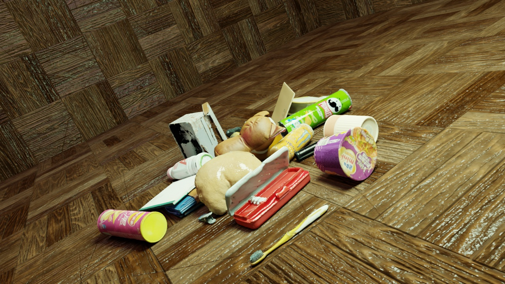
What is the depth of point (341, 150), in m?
0.738
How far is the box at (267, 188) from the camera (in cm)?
80.1
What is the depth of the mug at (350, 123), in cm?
90.5
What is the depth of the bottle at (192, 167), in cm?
111.6
